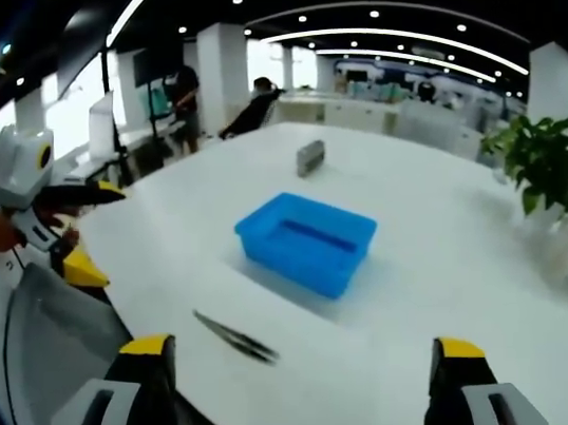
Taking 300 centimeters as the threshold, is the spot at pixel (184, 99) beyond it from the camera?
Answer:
No.
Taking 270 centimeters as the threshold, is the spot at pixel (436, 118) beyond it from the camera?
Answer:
No.
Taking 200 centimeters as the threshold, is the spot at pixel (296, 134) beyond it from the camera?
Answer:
No.
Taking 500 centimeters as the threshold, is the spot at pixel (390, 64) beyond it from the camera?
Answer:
No.
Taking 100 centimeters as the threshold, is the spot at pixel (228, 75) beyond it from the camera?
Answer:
Yes.
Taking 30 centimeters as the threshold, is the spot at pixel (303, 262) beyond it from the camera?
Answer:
No.
